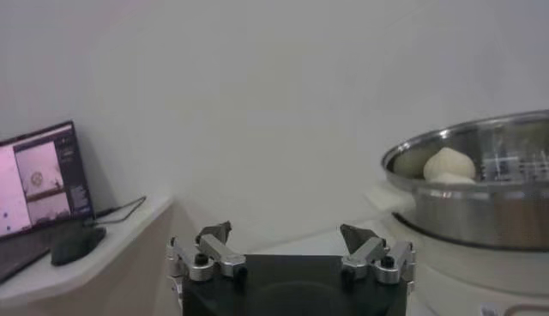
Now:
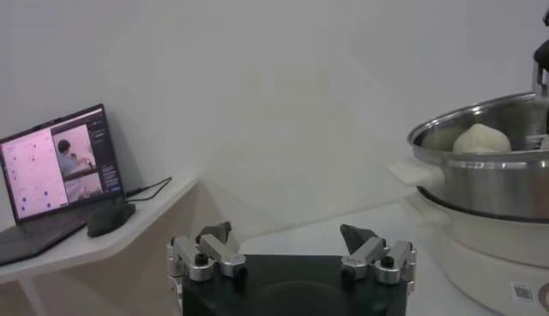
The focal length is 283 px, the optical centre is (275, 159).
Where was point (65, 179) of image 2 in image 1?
[28, 200]
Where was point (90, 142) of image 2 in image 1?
[57, 160]
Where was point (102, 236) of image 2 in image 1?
[68, 264]
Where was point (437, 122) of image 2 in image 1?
[407, 145]
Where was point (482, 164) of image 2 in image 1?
[450, 193]
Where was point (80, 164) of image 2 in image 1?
[45, 184]
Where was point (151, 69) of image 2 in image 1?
[125, 86]
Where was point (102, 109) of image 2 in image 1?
[72, 126]
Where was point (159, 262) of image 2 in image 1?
[132, 285]
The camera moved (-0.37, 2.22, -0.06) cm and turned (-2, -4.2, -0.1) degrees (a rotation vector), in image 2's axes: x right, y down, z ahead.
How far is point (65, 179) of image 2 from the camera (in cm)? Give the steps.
In image 1: (28, 200)
Lens distortion: small
Corrected for the turn = (28, 200) rotated by (2, 4.2, 0.1) degrees = (63, 188)
Shift in y = 188 - 179 = 9 px, too small to triangulate
Depth by eye ≈ 76.0 cm
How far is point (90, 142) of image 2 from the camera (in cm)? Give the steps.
In image 1: (57, 160)
Lens distortion: small
Corrected for the turn = (57, 160) rotated by (2, 4.2, 0.1) degrees = (88, 150)
Shift in y = 150 - 142 = 8 px, too small to triangulate
Depth by eye ≈ 73.7 cm
